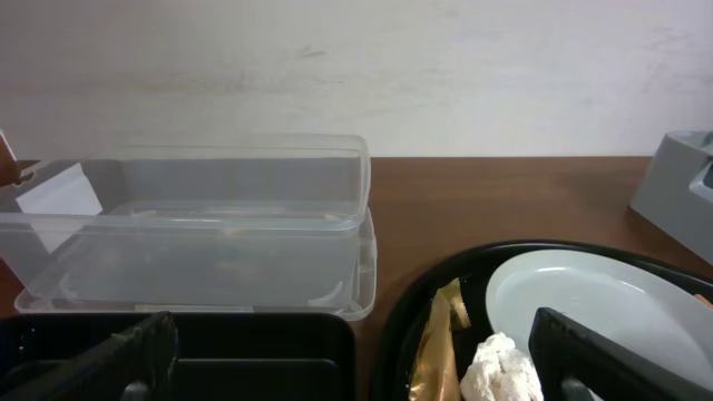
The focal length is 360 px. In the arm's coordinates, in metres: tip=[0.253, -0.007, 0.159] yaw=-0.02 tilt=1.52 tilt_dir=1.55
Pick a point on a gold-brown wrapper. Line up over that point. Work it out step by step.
Gold-brown wrapper: pixel (435, 379)
Where the gripper would land: below the image
Error right in the image ≈ 0.053 m
Error up in the image ≈ 0.083 m
Image right, in the arm's axes = (cos(yaw), sin(yaw)) = (cos(-0.02), sin(-0.02)) = (1.000, -0.020)
Image up, in the arm's axes = (-sin(yaw), cos(yaw)) = (0.020, 1.000)
Move = error right * image right + error up * image up = 0.053 * (1.000, -0.020) + 0.083 * (0.020, 1.000) = (0.055, 0.082) m
Target = tip + move = (0.253, -0.007) + (0.055, 0.082) = (0.308, 0.075) m
Length of the move = sqrt(0.055^2 + 0.082^2) = 0.099 m
Lined up before the move (within 0.02 m)? 0.099 >= 0.02, so no
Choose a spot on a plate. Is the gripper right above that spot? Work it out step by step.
Plate: pixel (625, 302)
Where the gripper would land: below the image
Error right in the image ≈ 0.248 m
Error up in the image ≈ 0.176 m
Image right, in the arm's axes = (cos(yaw), sin(yaw)) = (cos(-0.02), sin(-0.02)) = (1.000, -0.020)
Image up, in the arm's axes = (-sin(yaw), cos(yaw)) = (0.020, 1.000)
Move = error right * image right + error up * image up = 0.248 * (1.000, -0.020) + 0.176 * (0.020, 1.000) = (0.252, 0.171) m
Target = tip + move = (0.253, -0.007) + (0.252, 0.171) = (0.505, 0.164) m
Length of the move = sqrt(0.252^2 + 0.171^2) = 0.305 m
Lined up (within 0.02 m)? 0.305 >= 0.02, so no
